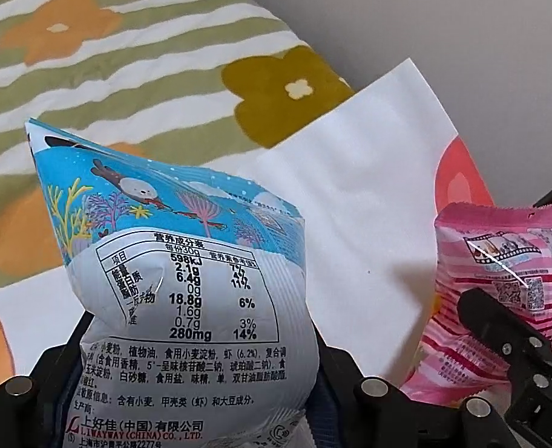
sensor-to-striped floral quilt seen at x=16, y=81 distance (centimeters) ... 55
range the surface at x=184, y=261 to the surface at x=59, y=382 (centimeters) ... 4
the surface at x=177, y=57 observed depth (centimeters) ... 66
